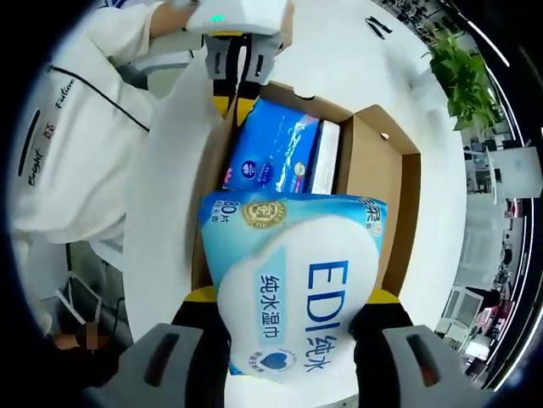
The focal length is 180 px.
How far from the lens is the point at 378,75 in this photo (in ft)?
1.20

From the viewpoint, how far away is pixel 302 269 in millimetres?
64

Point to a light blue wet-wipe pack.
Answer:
[297, 280]

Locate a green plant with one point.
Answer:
(462,76)

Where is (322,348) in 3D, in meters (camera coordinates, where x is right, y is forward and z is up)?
(0.018, 0.068, -0.070)

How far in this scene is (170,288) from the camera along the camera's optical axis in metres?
0.22

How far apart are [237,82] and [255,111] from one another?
1.92 inches

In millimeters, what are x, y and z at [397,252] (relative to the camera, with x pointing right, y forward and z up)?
(196, 265, -79)

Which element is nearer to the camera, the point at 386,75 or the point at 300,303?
the point at 300,303

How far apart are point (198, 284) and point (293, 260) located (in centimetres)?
15.1

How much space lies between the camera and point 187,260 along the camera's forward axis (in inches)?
9.09

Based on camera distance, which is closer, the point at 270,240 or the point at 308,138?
the point at 270,240

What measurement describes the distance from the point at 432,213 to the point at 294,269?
58.2cm

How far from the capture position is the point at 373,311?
6.9cm

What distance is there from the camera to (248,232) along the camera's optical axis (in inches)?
2.75

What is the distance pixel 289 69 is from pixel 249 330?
39.7 centimetres

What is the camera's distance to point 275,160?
209 mm

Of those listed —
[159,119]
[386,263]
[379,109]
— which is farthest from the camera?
[386,263]

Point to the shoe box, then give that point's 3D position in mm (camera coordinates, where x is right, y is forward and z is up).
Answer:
[373, 170], at (126, 233, 54)

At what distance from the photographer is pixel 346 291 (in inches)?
2.66
